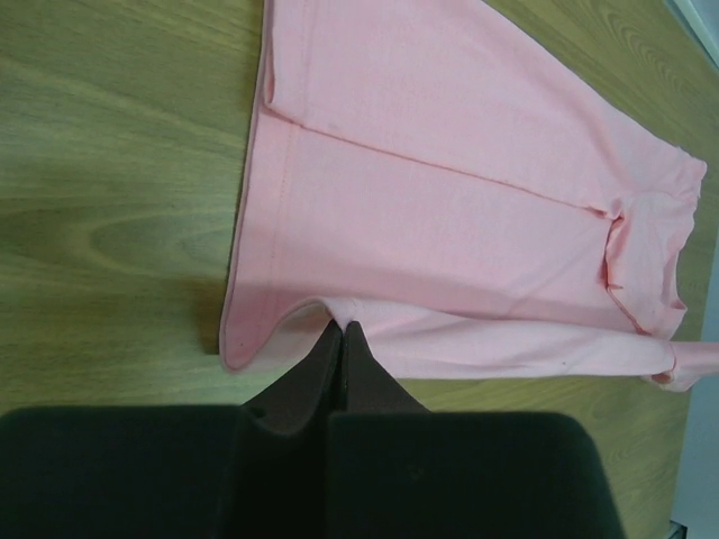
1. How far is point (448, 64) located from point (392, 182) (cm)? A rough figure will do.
9 cm
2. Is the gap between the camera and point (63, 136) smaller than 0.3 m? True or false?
true
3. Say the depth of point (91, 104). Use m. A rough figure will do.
0.16 m
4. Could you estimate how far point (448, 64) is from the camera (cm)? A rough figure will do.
27 cm
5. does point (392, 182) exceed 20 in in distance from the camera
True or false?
false
